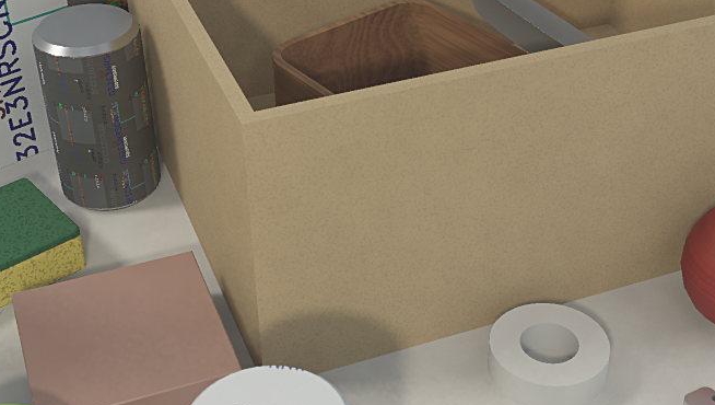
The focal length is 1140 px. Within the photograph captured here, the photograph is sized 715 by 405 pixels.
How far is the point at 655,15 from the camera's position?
0.881m

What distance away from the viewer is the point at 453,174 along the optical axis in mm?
584

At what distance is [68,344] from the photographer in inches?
23.64

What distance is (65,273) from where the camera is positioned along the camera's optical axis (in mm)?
694

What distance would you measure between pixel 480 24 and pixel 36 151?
354 millimetres

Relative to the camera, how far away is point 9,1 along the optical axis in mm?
739

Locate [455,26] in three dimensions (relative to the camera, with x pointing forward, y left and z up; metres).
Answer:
(0.805, -0.069, 0.124)

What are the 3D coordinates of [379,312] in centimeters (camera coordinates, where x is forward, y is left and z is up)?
(62.0, -1.2, -6.0)

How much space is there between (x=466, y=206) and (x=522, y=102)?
0.210 ft

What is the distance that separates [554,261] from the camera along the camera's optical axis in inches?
25.54

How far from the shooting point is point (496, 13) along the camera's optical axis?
68.8 centimetres

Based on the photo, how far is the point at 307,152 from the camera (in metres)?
0.542

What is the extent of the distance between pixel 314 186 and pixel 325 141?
0.025 meters

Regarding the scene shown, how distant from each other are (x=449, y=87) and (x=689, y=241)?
18.4 centimetres

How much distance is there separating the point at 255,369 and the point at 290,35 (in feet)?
1.501

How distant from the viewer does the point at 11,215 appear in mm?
698

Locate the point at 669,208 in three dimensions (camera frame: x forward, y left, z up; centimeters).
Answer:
(66.0, -18.1, -0.3)
